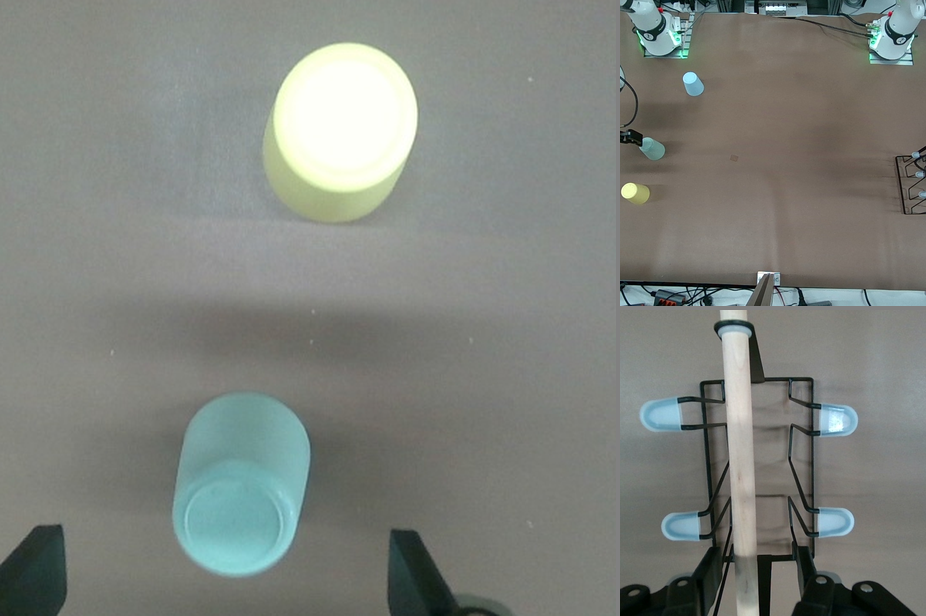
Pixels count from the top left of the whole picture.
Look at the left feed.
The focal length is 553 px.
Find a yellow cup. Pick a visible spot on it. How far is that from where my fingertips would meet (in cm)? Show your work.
Where the fingertips would meet: pixel (232, 542), depth ≈ 16.4 cm
Yellow cup: pixel (339, 130), depth ≈ 21.3 cm
Ahead = object depth − fingertip depth = 21.3 − 16.4 = 4.9 cm
Right of the fingertips ≈ 3.8 cm
Down from the fingertips ≈ -14.2 cm
Distance = √(ahead² + right² + down²) = √(4.9² + 3.8² + (-14.2)²) = 15.5 cm
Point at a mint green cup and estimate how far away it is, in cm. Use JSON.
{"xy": [238, 490], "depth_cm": 23.9}
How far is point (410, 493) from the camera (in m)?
0.322
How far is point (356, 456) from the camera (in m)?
0.320
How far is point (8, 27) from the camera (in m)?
0.289
